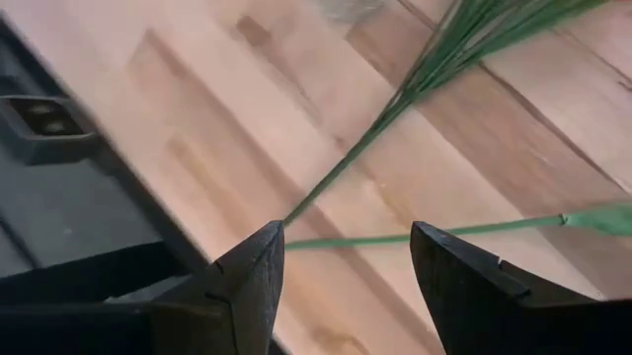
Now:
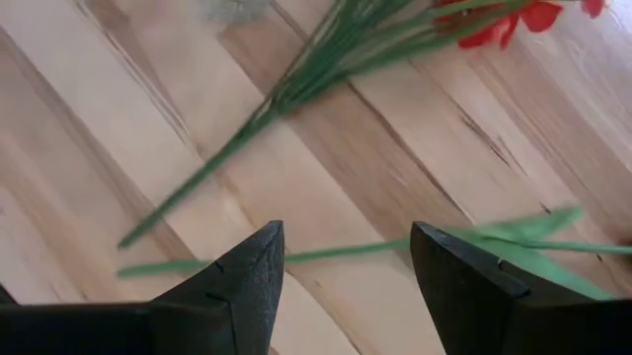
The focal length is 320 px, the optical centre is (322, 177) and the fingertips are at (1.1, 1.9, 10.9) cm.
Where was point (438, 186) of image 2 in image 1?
[587, 159]
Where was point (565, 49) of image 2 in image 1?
out of view
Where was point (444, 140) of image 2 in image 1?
[596, 109]
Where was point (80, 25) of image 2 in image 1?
[235, 47]
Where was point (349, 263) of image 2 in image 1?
[486, 240]
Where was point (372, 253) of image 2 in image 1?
[510, 230]
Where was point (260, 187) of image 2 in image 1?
[396, 173]
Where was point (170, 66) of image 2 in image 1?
[307, 71]
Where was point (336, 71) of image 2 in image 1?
[468, 54]
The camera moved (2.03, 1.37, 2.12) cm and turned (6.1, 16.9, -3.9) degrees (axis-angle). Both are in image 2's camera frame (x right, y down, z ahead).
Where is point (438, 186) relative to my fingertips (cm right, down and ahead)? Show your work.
In image 1: (587, 159)
Lens distortion: small
With the camera's turn undone = (587, 159) rotated by (-6.1, -16.9, 3.9) degrees = (456, 206)
Shift in y = 206 - 186 = 20 px
Pixels from centre = 206 - 177 = 29 px
Depth = (focal length * move down - pixels from centre * move ahead) / shift = (320 * 1.37 - 29 * 2.12) / 20 = (438.4 - 61.48) / 20 = 376.92 / 20 = 18.8 cm
Right of the camera = (x - centre x) * depth / focal length = (438 - 322) * 18.8 / 320 = 6.8 cm
Down from the camera = (y - centre y) * depth / focal length = (186 - 177) * 18.8 / 320 = 0.5 cm
From the fingertips = (right, down, depth) - fingertips = (6.8, 0.5, 18.8) - (1.1, 1.9, 10.9) = (5.7, -1.4, 7.9) cm
Between the fingers? no
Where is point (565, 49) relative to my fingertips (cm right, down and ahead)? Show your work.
In image 1: out of view, so can't triangulate
Estimated depth: about 18.0 cm
Right of the camera: about 13.9 cm
Down from the camera: about -7.3 cm
From the fingertips = (right, down, depth) - fingertips = (13.9, -7.3, 18.0) - (1.1, 1.9, 10.9) = (12.8, -9.2, 7.1) cm
Between the fingers? no
